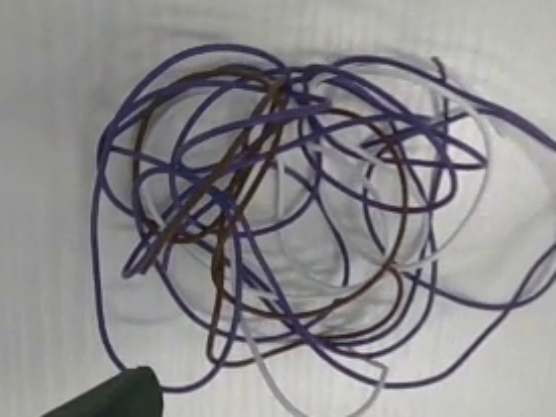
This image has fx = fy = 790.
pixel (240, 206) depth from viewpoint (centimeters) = 25
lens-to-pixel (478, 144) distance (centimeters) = 25
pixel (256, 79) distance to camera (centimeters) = 24
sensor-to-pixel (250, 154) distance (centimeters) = 24
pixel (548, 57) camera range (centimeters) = 25
